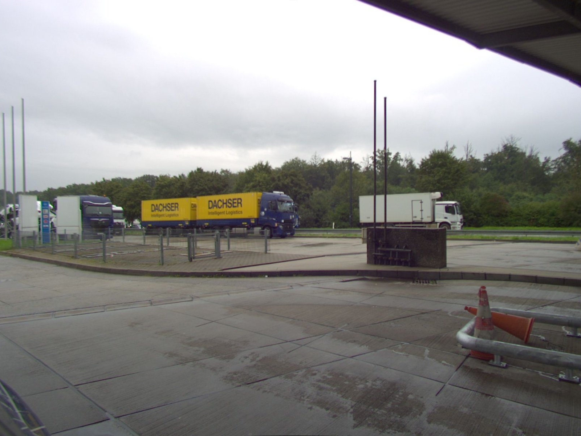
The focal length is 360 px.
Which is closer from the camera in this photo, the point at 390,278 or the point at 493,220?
the point at 390,278

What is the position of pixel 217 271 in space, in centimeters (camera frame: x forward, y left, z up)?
(988, 198, -141)

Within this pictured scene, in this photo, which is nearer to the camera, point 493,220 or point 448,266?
point 448,266

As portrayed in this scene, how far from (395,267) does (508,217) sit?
37077mm

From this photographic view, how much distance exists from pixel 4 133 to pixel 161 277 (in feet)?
90.8

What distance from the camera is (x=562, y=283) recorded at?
25.5 ft

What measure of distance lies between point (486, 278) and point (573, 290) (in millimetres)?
1751

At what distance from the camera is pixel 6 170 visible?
28707 mm

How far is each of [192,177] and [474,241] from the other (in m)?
47.7

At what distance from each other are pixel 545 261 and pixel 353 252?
295 inches

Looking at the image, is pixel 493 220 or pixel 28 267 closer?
pixel 28 267

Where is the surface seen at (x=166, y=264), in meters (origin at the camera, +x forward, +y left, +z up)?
(11.44, 3.90, -1.41)

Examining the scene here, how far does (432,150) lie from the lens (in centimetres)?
4575

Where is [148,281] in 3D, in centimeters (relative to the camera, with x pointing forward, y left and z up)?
(947, 369, -159)

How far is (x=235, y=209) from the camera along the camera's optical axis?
1299 inches

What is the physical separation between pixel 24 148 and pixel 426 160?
40535 mm

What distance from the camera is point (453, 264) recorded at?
1057 cm

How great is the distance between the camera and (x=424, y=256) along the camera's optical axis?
971 cm

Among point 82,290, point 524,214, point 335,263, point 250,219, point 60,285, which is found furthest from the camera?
point 524,214

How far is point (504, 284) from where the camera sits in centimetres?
789

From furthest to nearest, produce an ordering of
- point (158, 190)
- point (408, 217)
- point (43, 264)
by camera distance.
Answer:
1. point (158, 190)
2. point (408, 217)
3. point (43, 264)

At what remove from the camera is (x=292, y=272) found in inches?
374

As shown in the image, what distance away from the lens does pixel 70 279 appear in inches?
394
